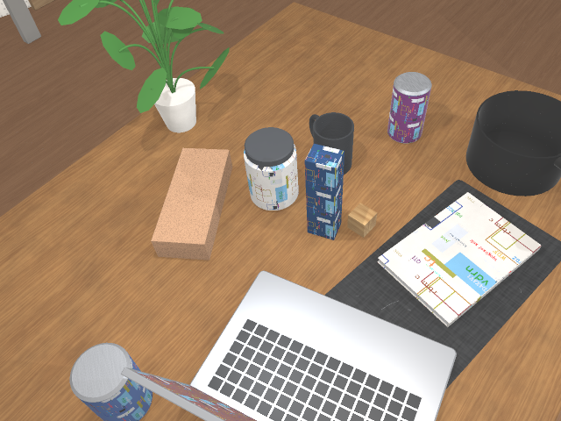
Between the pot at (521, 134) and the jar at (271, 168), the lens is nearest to the jar.
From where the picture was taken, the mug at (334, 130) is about 94 cm away.
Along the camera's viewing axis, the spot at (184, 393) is 55 cm out.
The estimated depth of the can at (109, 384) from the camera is 60 cm.
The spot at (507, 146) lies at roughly 95 cm from the camera.
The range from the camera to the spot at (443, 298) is 75 cm.
